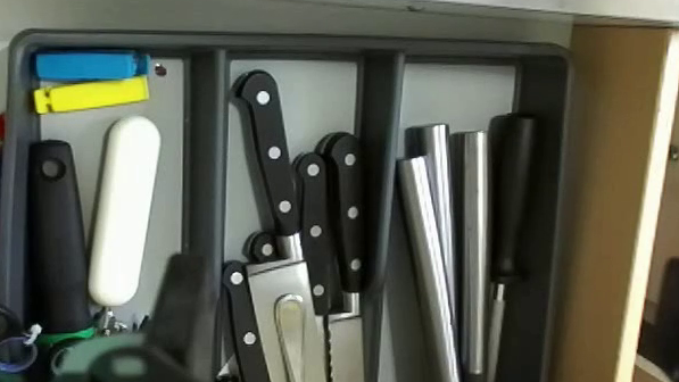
1. Roughly how far is the slim silver handle seen at <290, 339> from the grey utensil tray seen at <482, 51> in the actual scene? Measure in cm. Leave out the unit.
21.3
2. What's the range from the camera to the slim silver handle seen at <290, 339>? Measure in cm. Leave out the unit.
52.1
3. Can you estimate how far the spot at <619, 255> is from the spot at <94, 315>? Measure in cm. Leave out the unit.
31.5
4. Along the viewing direction, how far away is the spot at <94, 315>? Measure in cm. Leave out the unit.
48.4
